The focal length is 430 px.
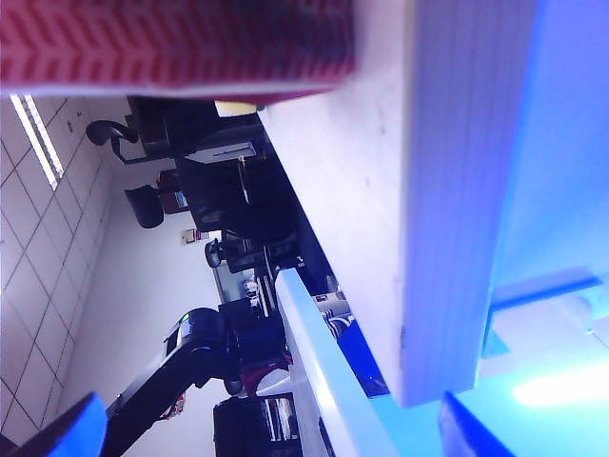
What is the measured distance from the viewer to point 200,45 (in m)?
0.082

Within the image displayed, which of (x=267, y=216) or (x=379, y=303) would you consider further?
(x=267, y=216)

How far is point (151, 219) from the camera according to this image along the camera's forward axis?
2.277 m

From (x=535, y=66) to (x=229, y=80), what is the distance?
2.31 inches

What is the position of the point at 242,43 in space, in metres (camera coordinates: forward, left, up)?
(0.085, 0.013, 0.036)

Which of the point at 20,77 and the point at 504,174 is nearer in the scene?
the point at 20,77

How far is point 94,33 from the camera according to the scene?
0.074 metres

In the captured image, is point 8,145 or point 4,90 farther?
point 8,145

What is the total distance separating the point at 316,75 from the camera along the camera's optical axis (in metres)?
0.094

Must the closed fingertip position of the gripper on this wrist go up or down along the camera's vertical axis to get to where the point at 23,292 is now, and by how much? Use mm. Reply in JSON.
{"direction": "down", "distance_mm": 538}

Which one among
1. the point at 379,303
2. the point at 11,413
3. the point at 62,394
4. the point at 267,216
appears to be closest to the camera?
the point at 379,303

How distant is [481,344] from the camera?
0.399 feet

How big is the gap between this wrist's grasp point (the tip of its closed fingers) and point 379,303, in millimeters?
41

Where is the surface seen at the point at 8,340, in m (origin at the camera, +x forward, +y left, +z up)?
(3.451, 2.405, -0.901)

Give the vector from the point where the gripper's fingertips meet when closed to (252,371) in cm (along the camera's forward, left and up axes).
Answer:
(43.7, 6.2, -14.0)

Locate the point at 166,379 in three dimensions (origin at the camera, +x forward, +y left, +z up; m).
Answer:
(0.529, 0.175, -0.185)

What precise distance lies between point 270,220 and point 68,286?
3.491m

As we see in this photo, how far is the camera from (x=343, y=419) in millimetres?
276

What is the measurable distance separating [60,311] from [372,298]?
5.031 m

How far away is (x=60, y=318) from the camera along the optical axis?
4360 mm

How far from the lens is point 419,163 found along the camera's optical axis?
0.277 feet

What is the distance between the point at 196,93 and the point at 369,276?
6.9 centimetres

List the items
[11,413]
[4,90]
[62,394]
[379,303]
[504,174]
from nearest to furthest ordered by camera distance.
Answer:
1. [4,90]
2. [504,174]
3. [379,303]
4. [11,413]
5. [62,394]

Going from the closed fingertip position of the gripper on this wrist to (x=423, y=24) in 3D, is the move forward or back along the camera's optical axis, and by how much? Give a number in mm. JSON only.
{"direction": "back", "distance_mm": 25}

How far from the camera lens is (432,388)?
12.4 cm
